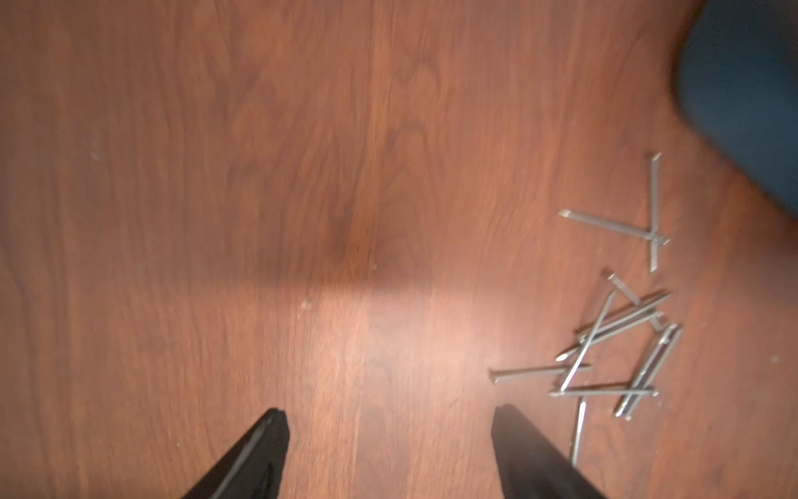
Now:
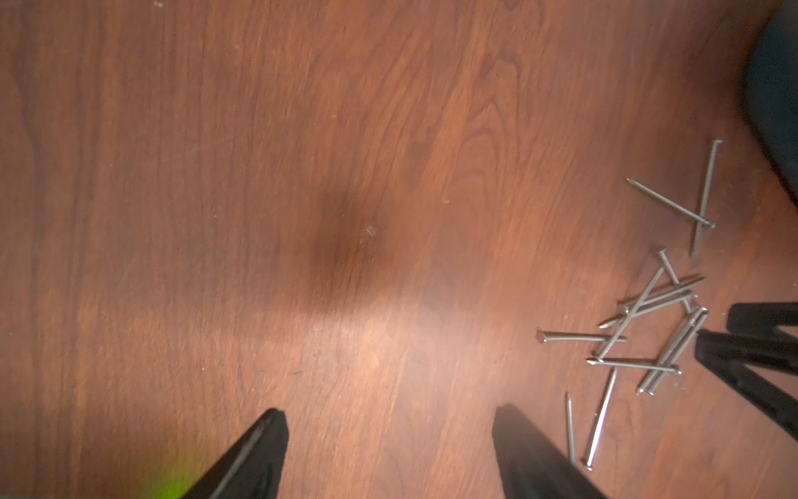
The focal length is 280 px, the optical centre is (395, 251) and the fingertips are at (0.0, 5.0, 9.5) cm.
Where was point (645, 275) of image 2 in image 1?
[599, 301]
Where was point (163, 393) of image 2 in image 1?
[148, 468]
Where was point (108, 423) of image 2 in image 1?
[107, 496]
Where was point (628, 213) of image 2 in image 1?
[568, 243]
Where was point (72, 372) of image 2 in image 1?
[74, 459]
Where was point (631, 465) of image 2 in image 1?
[622, 490]
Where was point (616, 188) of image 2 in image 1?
[550, 222]
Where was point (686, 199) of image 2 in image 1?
[634, 218]
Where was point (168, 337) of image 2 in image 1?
[145, 422]
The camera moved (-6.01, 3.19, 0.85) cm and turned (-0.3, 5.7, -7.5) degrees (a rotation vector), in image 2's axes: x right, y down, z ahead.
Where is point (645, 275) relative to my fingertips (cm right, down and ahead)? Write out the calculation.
Same point in image 1: (599, 301)
Lens distortion: small
With the camera's turn undone = (599, 301) rotated by (0.3, -5.7, 7.5) degrees = (552, 319)
Shift in x = 552 − 645 = -93 px
Pixels from centre = 552 − 395 = 157 px
Depth = (focal length × move right − pixels from centre × move ahead) ÷ shift = (280 × (-6.01) − 157 × 0.85) ÷ (-93) = (-1682.8 − 133.45) ÷ (-93) = -1816.25 ÷ (-93) = 19.5 cm
Right of the camera = (x − centre x) × depth ÷ focal length = (645 − 395) × 19.5 ÷ 280 = 17.4 cm
Down from the camera = (y − centre y) × depth ÷ focal length = (275 − 251) × 19.5 ÷ 280 = 1.7 cm
Offset = (right, down, depth) − fingertips = (17.4, 1.7, 19.5) − (0.0, 5.0, 9.5) = (17.4, -3.3, 10.0) cm
Between the fingers? no
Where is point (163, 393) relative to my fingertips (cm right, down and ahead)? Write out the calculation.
Same point in image 1: (148, 468)
Lens distortion: small
With the camera's turn undone = (148, 468) rotated by (0.3, -5.7, 7.5) degrees = (64, 449)
Shift in x = 64 − 163 = -99 px
Pixels from centre = 64 − 395 = -331 px
Depth = (focal length × move right − pixels from centre × move ahead) ÷ shift = (280 × (-6.01) − (-331) × 0.85) ÷ (-99) = (-1682.8 − (-281.35)) ÷ (-99) = -1401.45 ÷ (-99) = 14.2 cm
Right of the camera ≈ -11.8 cm
Down from the camera ≈ 6.7 cm
Offset = (right, down, depth) − fingertips = (-11.8, 6.7, 14.2) − (0.0, 5.0, 9.5) = (-11.8, 1.7, 4.7) cm
Between the fingers? no
